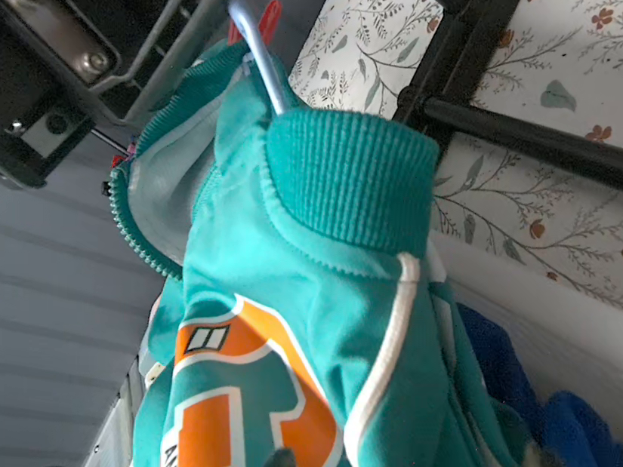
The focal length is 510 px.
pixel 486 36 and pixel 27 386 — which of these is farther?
pixel 27 386

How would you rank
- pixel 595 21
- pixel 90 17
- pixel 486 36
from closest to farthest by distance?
pixel 90 17
pixel 595 21
pixel 486 36

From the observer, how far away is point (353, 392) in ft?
0.357

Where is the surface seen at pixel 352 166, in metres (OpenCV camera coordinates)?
(0.010, -0.015, 0.116)

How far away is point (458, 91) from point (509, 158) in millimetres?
73

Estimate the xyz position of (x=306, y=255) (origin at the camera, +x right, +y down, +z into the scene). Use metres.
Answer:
(0.000, 0.004, 0.122)

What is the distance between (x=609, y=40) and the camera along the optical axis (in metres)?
0.274

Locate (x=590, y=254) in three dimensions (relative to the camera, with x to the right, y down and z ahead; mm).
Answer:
(149, 11, 248)

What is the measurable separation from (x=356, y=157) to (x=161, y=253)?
0.416 ft

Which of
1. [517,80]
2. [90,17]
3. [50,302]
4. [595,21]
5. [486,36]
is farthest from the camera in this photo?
[50,302]

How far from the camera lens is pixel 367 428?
0.104 m

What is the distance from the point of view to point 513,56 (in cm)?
34.3

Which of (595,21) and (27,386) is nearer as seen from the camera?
(595,21)

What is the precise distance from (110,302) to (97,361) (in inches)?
3.34

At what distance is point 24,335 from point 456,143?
64.2cm

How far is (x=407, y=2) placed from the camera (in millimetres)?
499

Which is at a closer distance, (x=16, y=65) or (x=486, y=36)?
(x=16, y=65)

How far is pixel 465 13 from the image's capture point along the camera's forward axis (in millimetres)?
349

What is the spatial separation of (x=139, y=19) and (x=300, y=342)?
10.0 centimetres

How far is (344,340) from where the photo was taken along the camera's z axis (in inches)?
4.39

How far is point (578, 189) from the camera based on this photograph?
0.871ft

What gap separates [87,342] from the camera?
0.799 m

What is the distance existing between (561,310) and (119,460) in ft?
2.331
